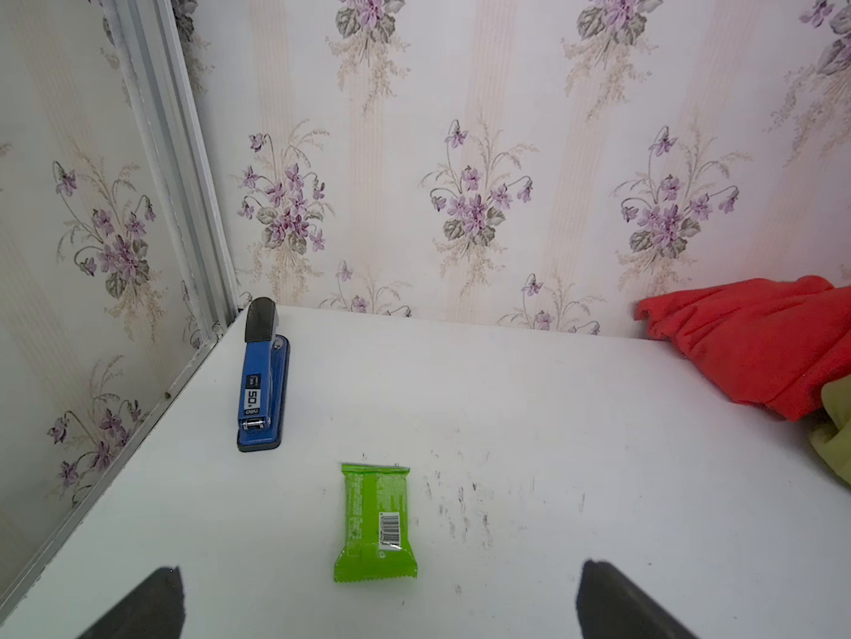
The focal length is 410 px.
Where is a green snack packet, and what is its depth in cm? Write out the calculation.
Location: (377, 549)
Edges: (375, 466), (375, 578)
Size in the image = 578 - 466 = 112 px
Real size ≈ 7.6 cm
Distance = focal length × real size / size in the image = 410 × 7.6 / 112 = 27.8 cm
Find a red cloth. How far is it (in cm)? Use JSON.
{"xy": [772, 338], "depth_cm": 37.0}
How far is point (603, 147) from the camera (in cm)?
42.8
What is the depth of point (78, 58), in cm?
33.8
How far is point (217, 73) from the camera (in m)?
0.453
